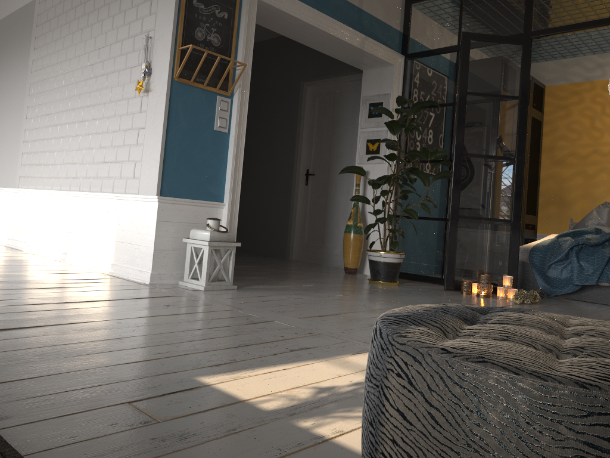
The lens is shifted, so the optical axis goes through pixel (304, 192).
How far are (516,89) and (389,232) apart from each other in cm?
171

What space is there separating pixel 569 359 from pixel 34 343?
175 centimetres

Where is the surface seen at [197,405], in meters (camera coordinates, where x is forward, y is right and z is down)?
(1.40, -0.29, 0.57)

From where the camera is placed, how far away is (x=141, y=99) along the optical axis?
3829 mm

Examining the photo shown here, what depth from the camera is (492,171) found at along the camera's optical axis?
4.68m

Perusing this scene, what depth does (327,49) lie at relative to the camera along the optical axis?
5234mm

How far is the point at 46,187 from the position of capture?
15.9 ft

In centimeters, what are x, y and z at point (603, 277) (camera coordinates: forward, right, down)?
(449, 254, 72)

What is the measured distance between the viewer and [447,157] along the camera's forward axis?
5.22 meters

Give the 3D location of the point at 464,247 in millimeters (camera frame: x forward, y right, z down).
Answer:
(4639, 1408, 477)

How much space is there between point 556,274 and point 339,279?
6.42 ft

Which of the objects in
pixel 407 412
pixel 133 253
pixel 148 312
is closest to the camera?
pixel 407 412

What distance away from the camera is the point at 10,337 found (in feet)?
6.32

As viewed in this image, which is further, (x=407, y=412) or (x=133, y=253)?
(x=133, y=253)

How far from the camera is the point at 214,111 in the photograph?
3.91m

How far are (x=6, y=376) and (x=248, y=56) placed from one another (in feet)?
10.1

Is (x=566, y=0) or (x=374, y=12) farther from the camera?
(x=374, y=12)

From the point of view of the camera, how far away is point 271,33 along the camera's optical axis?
23.5ft

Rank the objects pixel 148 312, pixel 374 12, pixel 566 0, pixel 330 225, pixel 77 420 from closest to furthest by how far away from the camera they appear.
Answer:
1. pixel 77 420
2. pixel 148 312
3. pixel 566 0
4. pixel 374 12
5. pixel 330 225

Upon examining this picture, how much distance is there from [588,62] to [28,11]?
22.4 ft

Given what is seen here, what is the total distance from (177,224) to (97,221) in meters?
0.87

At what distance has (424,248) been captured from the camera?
5.30 metres

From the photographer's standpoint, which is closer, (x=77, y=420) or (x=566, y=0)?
(x=77, y=420)
